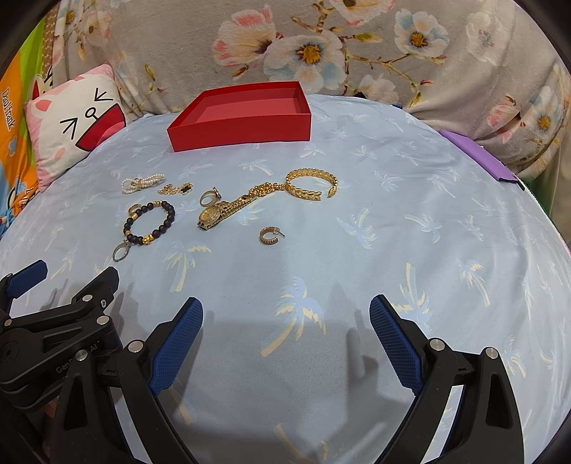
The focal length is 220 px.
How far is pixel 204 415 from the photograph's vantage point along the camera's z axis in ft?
0.294

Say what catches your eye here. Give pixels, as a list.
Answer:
- small hoop earring (270, 236)

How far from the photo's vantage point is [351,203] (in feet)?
0.729

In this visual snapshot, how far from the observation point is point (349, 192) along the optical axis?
236 mm

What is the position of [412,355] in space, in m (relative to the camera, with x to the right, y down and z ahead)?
(0.047, 0.043, 0.065)

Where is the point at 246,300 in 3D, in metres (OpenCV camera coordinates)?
(-0.028, 0.041, 0.145)

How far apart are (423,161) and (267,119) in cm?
27.5

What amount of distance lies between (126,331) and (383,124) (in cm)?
55.3

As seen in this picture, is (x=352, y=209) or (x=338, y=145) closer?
(x=352, y=209)

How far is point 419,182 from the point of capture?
261 mm

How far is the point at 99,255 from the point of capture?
0.550ft

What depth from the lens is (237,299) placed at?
0.145m

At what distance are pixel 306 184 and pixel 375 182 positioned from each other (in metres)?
0.090

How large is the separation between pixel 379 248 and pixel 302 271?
71 mm

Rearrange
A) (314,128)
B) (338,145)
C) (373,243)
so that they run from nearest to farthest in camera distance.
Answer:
(373,243) → (338,145) → (314,128)

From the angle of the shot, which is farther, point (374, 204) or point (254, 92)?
point (254, 92)

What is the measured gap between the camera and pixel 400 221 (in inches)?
7.99

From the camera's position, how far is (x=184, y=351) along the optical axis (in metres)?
0.085
